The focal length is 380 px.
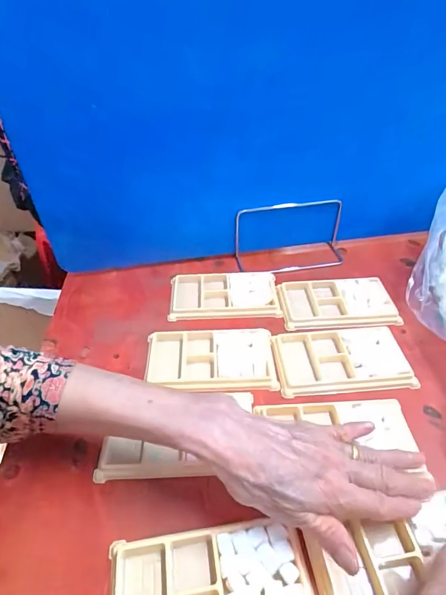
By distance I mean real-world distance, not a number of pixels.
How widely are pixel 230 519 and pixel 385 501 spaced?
4.50 inches

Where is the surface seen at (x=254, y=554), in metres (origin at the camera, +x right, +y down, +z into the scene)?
(0.022, 0.181, 0.267)

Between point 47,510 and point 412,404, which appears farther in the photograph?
point 412,404

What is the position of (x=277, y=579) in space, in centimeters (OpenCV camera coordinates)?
(3.7, 19.2, 25.8)

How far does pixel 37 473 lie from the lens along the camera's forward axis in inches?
12.75

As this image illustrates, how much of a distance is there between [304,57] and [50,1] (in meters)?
0.174

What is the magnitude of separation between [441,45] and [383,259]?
27.1cm

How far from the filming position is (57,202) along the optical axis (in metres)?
0.463

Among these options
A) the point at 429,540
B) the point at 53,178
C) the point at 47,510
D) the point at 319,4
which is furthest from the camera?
the point at 53,178

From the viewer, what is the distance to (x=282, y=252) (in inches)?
22.20

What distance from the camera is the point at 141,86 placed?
0.958 ft

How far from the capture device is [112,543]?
0.917ft

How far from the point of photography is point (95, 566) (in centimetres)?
27.1

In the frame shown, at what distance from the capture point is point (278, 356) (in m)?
0.416

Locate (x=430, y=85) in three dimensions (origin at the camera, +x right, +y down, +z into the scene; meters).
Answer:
(0.222, -0.227, 0.405)

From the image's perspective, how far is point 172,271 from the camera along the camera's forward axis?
54.1 centimetres

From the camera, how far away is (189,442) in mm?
255

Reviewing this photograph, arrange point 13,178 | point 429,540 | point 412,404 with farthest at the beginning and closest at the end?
point 13,178 > point 412,404 > point 429,540

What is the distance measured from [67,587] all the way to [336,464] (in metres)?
0.206

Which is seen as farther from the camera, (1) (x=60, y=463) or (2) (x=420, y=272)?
(2) (x=420, y=272)

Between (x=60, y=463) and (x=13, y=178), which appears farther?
(x=13, y=178)

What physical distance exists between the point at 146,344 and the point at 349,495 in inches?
10.32

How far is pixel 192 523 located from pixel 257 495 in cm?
7.5
